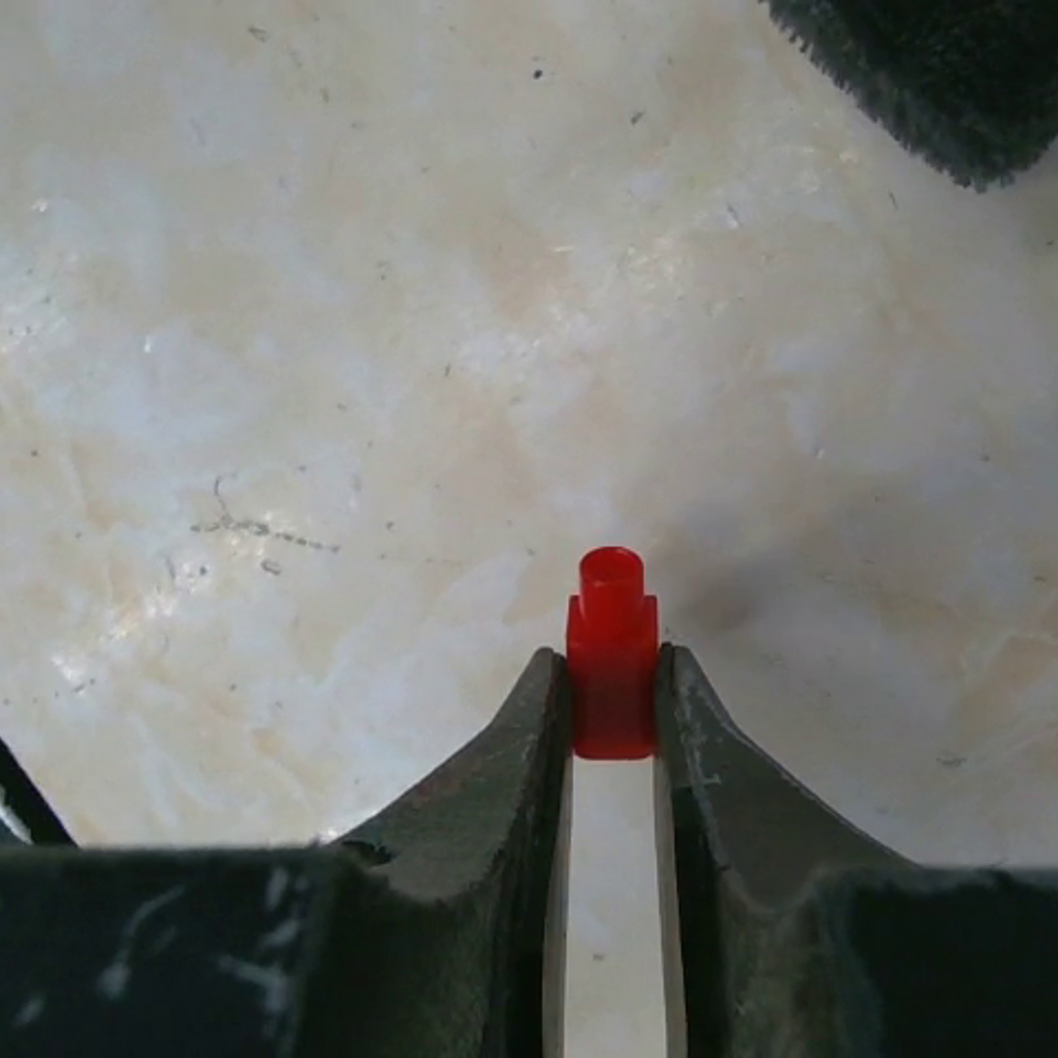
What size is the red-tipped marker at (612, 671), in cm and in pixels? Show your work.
True size ≈ 3.1 cm
Edge pixels: (612, 547), (612, 759)
Size in the image = 759 − 547 = 212 px
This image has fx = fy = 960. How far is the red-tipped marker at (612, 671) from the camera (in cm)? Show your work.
Depth = focal length × true size / size in the image = 960 × 3.1 / 212 = 14.0 cm
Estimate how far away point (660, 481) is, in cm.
15.5
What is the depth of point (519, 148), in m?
0.145
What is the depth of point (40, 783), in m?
0.217
